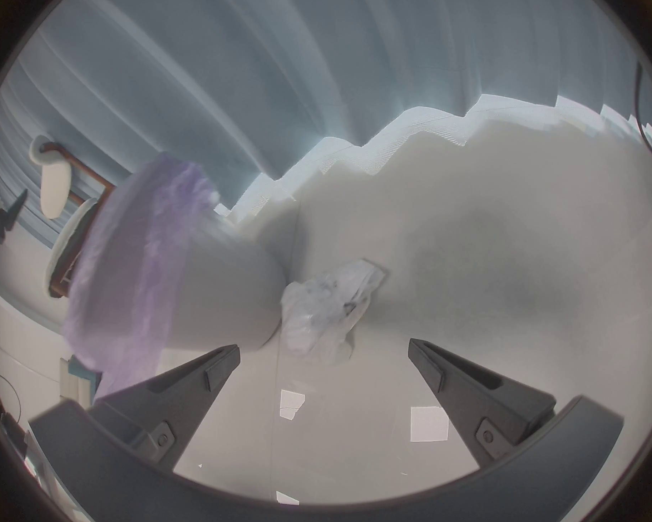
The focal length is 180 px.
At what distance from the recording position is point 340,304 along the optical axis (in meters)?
0.182

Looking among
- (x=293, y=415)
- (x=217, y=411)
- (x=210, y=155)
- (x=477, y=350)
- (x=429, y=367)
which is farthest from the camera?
(x=210, y=155)

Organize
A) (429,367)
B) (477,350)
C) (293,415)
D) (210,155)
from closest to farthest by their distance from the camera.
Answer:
(429,367) < (477,350) < (293,415) < (210,155)

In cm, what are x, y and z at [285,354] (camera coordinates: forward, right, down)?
(25.0, -5.8, 13.5)

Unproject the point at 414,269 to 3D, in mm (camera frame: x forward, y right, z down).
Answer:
(208, 105, 11)

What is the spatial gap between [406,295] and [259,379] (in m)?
0.247

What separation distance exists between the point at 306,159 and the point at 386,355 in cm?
44.7

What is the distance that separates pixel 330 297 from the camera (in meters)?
0.189

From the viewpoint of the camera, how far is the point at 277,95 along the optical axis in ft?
0.912

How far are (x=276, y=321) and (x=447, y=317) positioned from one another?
224mm

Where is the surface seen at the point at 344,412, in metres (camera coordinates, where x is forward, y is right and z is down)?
(0.177, 0.021, 0.173)

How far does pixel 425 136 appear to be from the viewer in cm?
28.2

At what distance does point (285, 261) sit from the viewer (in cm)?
32.9

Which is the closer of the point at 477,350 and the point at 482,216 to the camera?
the point at 477,350

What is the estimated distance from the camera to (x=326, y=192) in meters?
0.352

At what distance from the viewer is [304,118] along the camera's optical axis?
0.335 meters

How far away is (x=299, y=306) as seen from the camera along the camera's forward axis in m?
0.195

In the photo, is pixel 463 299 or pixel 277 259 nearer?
pixel 463 299

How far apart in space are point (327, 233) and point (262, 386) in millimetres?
263

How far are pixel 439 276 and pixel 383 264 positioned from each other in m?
0.070

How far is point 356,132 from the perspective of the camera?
0.302m

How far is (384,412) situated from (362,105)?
42.3 centimetres

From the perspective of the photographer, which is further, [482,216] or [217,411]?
[217,411]
